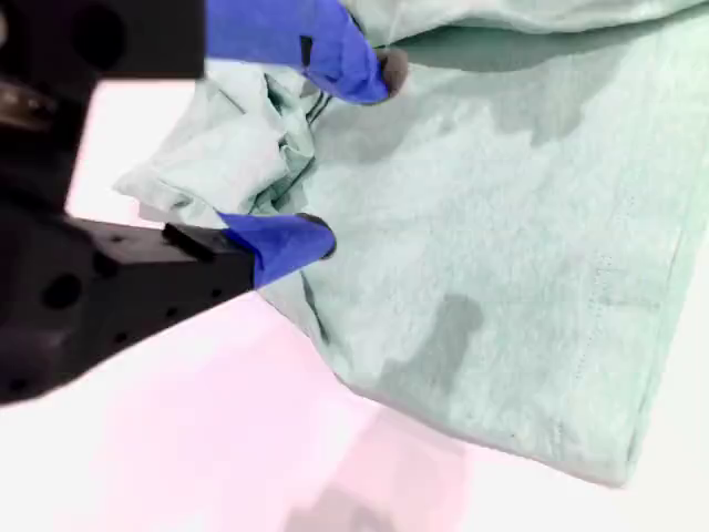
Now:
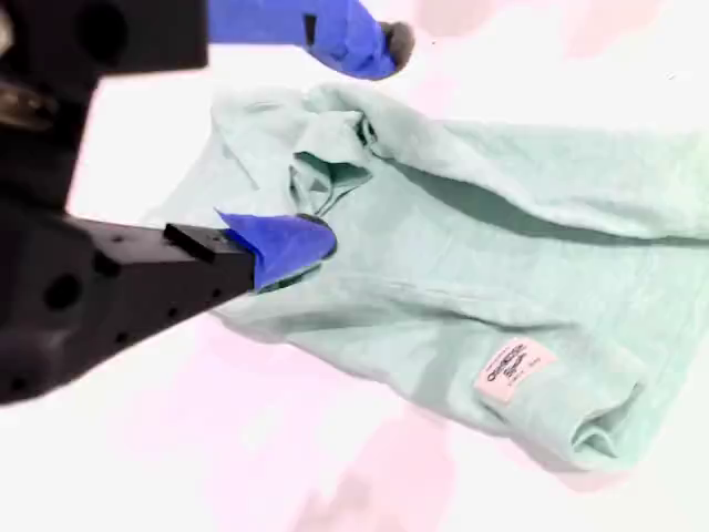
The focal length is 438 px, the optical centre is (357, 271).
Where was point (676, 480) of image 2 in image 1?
out of view
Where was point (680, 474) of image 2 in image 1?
out of view
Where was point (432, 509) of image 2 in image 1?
[450, 465]
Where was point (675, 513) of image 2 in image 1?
out of view
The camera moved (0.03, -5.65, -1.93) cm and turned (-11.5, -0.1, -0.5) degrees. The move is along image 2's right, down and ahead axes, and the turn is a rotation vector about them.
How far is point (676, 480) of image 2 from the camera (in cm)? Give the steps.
Match in image 1: out of view, so can't triangulate
Depth by eye ≈ 12.3 cm
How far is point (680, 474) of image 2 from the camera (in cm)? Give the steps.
Match in image 1: out of view, so can't triangulate
Depth by eye ≈ 12.3 cm
